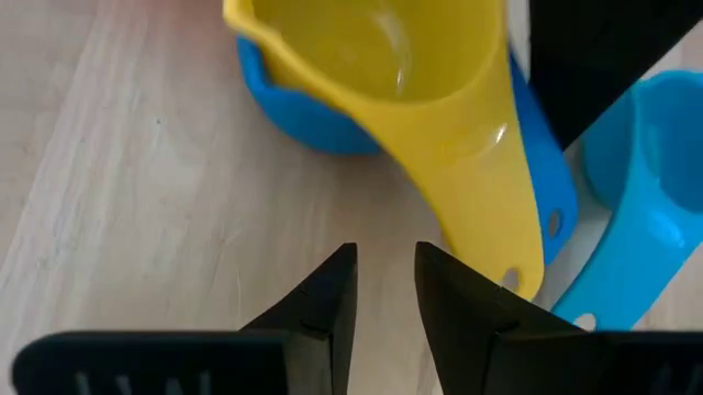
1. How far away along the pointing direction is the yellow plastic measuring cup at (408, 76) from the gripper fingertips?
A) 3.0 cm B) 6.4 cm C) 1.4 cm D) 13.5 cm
A) 3.0 cm
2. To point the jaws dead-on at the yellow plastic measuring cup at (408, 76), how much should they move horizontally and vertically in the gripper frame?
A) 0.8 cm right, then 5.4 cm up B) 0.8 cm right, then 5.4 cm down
A) 0.8 cm right, then 5.4 cm up
